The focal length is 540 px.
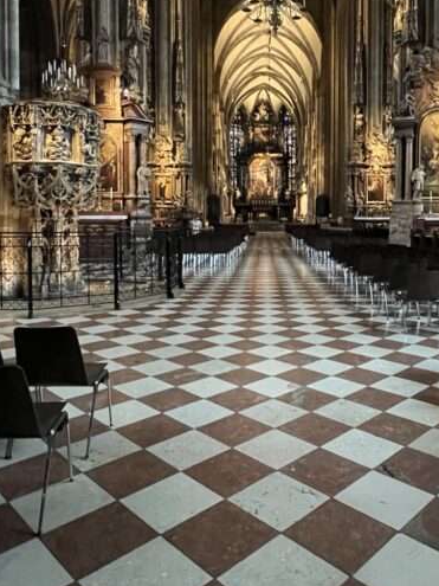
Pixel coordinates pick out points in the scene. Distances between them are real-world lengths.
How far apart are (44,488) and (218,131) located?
4546 centimetres

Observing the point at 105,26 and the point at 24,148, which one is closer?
the point at 24,148

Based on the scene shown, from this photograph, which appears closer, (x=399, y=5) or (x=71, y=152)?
(x=71, y=152)

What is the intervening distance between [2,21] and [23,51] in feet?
72.0

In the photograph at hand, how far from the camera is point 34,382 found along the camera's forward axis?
3385mm

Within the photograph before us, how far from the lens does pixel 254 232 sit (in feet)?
137

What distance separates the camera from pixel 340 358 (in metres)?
5.29

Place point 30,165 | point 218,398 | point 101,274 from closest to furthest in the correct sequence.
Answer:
point 218,398 → point 30,165 → point 101,274

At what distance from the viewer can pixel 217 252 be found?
1636 centimetres

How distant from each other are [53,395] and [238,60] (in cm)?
5292

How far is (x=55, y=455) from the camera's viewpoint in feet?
11.1

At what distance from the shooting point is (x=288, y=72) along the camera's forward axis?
181ft

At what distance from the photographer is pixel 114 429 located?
3.75 m

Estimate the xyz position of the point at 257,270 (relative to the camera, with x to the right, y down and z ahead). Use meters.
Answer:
(1.05, -0.66, 14.19)

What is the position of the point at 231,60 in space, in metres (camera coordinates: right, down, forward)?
(1.19, -22.39, 49.68)

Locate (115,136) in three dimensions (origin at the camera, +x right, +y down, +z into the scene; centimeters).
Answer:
(-296, -458, 1555)

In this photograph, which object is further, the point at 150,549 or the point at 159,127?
the point at 159,127

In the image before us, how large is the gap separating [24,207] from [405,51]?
1298 centimetres

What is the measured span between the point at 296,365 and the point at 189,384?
1.07 meters

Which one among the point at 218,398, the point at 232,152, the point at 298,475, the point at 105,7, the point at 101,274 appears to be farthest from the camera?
the point at 232,152

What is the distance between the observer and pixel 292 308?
8.29 m

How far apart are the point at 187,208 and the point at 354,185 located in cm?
789

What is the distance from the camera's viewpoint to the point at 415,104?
15.3m
